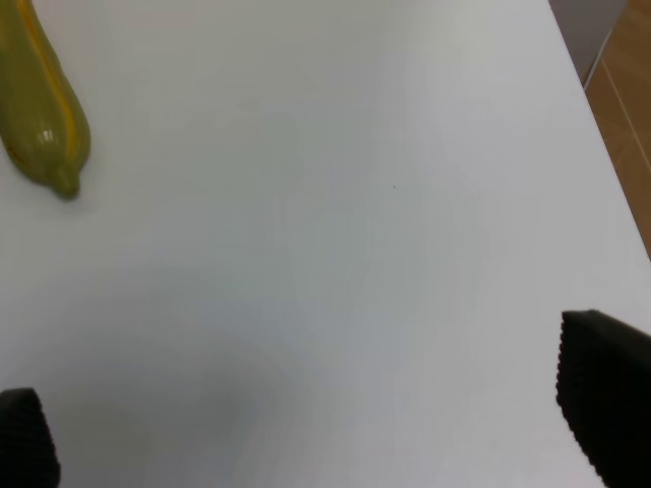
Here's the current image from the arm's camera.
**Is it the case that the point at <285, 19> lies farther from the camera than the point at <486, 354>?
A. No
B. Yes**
B

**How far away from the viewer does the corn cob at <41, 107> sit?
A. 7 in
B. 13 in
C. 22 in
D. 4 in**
B

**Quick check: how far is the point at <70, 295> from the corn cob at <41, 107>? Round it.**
4 in

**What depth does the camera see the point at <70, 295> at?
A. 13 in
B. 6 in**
A

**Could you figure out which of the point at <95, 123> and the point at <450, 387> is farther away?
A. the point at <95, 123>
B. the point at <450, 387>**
A

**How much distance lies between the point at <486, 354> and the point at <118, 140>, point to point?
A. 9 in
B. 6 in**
A

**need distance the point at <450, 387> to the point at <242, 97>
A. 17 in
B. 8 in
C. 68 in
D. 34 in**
B

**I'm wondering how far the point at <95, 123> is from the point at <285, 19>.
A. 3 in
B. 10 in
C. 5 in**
C

